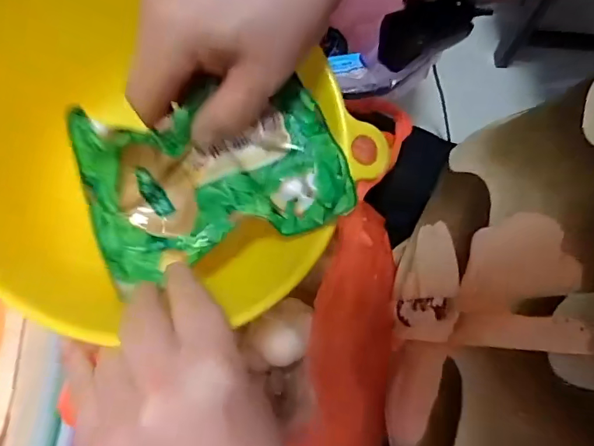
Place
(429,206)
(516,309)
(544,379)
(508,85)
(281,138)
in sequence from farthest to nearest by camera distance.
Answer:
(508,85) → (429,206) → (281,138) → (516,309) → (544,379)

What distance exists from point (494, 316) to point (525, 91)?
2.542 ft

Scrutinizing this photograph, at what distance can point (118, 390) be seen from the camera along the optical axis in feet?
0.609

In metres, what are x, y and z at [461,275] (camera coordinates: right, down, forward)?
(0.094, 0.030, 0.259)

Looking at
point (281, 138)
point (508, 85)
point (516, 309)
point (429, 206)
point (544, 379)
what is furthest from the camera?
point (508, 85)

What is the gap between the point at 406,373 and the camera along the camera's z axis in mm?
286

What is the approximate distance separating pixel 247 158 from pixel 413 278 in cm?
13.4

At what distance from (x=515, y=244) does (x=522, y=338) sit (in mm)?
46

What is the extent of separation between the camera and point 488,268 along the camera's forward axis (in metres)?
0.241

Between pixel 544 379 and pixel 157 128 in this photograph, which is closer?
pixel 544 379

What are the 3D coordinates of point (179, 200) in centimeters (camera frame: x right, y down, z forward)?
(-7.0, -1.3, 26.8)

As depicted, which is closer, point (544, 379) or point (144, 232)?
point (544, 379)

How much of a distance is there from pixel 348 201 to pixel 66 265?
150mm

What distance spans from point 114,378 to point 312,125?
0.161 m

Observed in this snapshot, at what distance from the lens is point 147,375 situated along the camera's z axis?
17.7 centimetres

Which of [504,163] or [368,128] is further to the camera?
[368,128]

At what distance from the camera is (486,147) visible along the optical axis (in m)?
0.260

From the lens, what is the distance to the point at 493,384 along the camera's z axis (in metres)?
0.219

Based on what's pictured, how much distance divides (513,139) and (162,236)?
0.203 m

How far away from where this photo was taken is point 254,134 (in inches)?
9.92

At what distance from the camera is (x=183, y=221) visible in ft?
0.891

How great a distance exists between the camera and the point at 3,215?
215 mm

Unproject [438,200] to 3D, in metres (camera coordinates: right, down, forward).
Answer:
(0.092, -0.015, 0.297)
